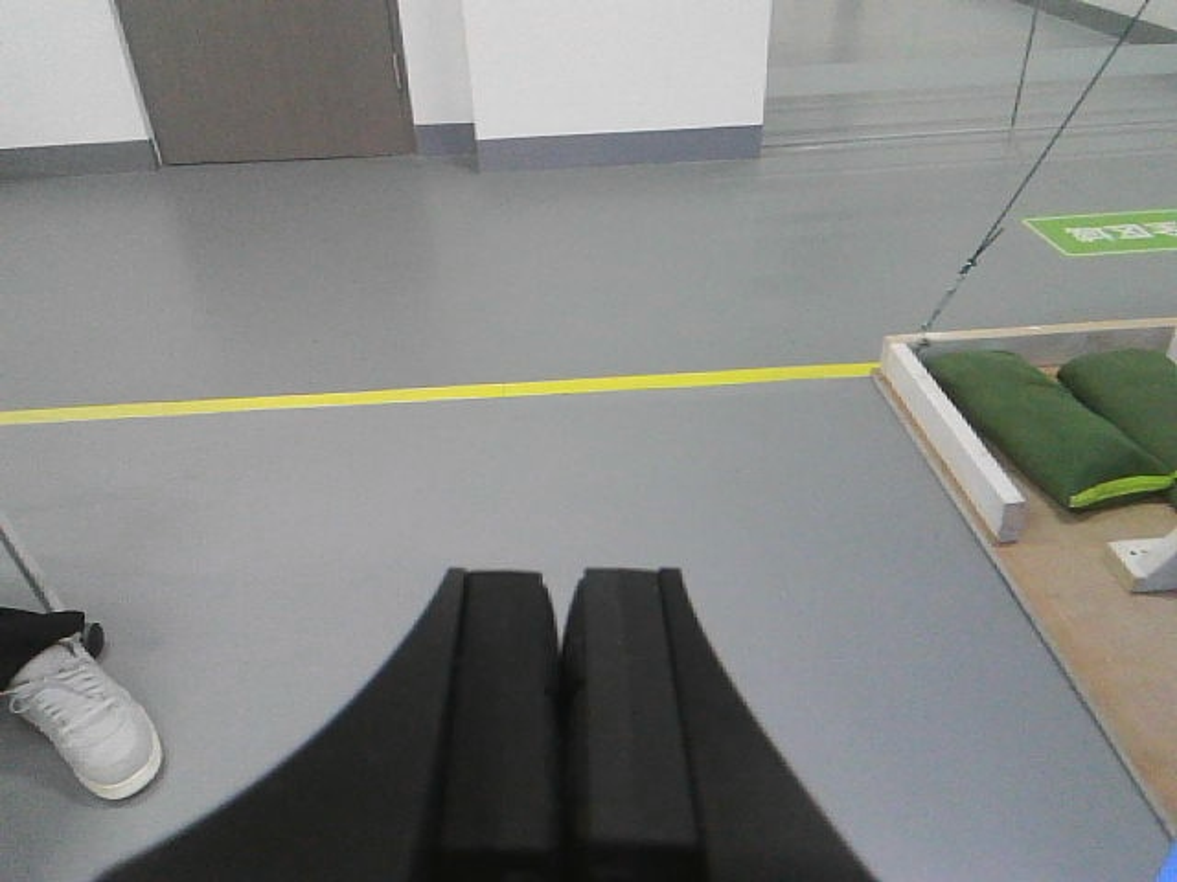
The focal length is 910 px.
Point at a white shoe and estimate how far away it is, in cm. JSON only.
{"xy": [100, 730], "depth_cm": 111.6}
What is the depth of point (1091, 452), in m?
1.419
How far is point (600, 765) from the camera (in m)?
0.093
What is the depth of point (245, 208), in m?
2.865
